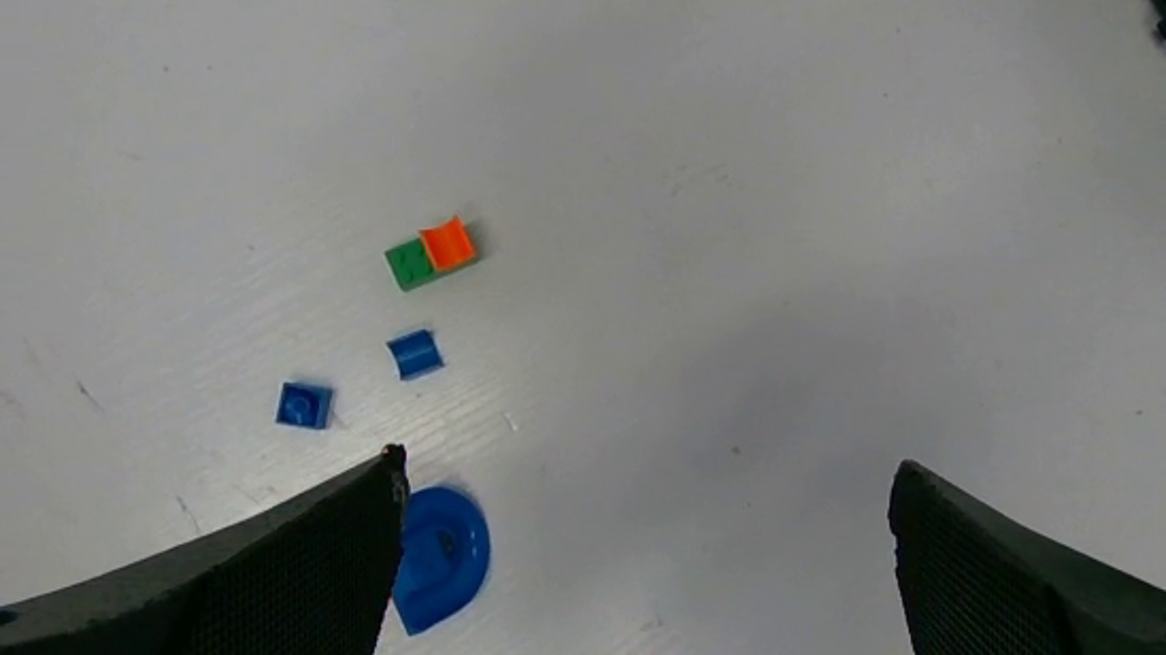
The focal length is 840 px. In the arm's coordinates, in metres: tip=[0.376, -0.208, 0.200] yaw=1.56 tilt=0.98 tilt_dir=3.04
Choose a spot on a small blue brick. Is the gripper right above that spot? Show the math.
Small blue brick: pixel (305, 402)
Where the gripper would land: (603, 458)
Gap right in the picture: about -0.114 m
Gap up in the picture: about 0.020 m
Picture right, in the arm's axes = (cos(yaw), sin(yaw)) = (cos(1.56), sin(1.56)) = (0.011, 1.000)
Picture up, in the arm's axes = (-sin(yaw), cos(yaw)) = (-1.000, 0.011)
Move = gap right * picture right + gap up * picture up = -0.114 * (0.011, 1.000) + 0.020 * (-1.000, 0.011) = (-0.021, -0.114) m
Goal = tip + move = (0.376, -0.208) + (-0.021, -0.114) = (0.355, -0.322) m
Distance to move = sqrt((-0.021)^2 + (-0.114)^2) = 0.116 m
Lined up (within 0.02 m)? 0.116 >= 0.02, so no
